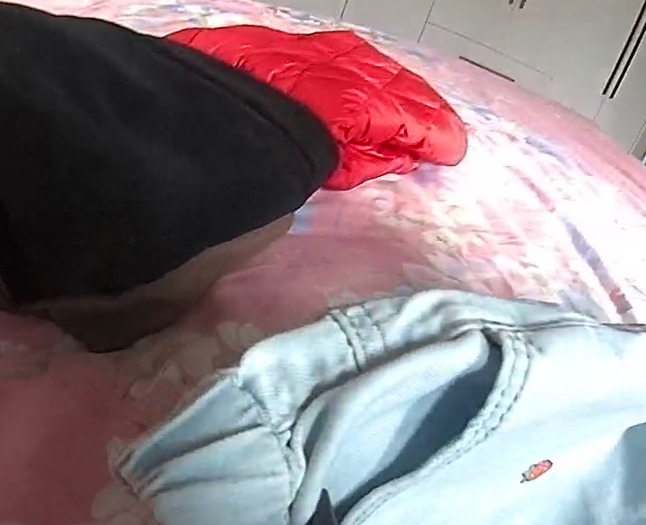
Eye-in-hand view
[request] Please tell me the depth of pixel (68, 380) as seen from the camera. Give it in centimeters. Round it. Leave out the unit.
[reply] 21
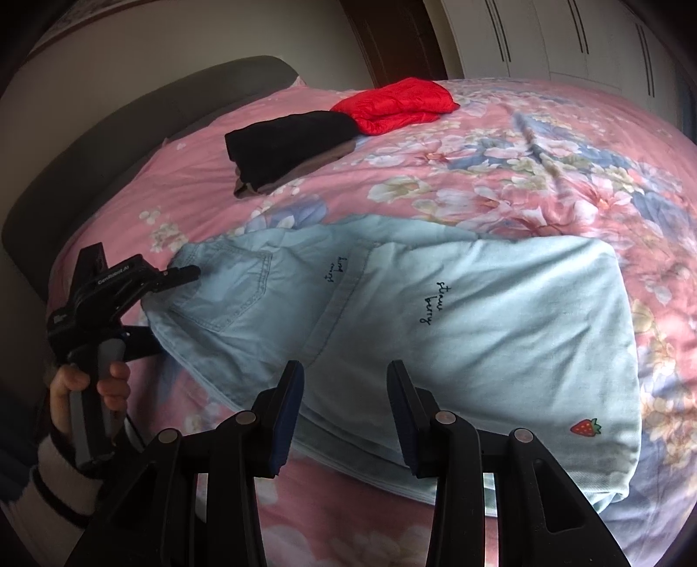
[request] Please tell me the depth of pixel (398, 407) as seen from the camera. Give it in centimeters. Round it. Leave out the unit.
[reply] 9
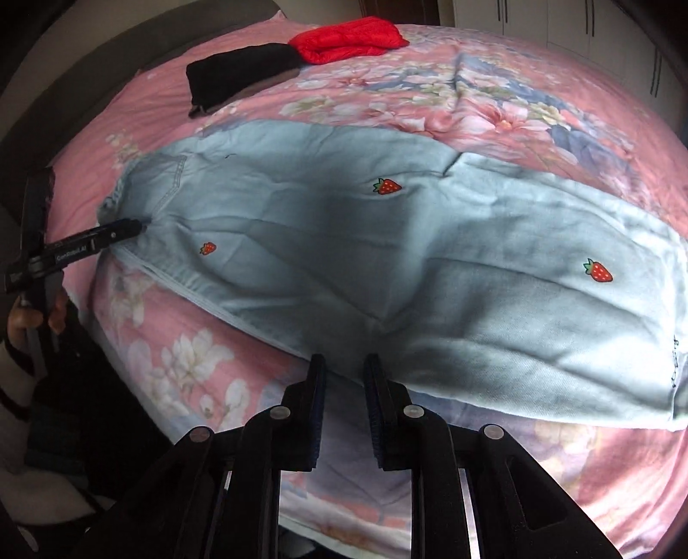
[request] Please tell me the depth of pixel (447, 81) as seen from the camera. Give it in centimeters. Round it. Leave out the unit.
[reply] 27
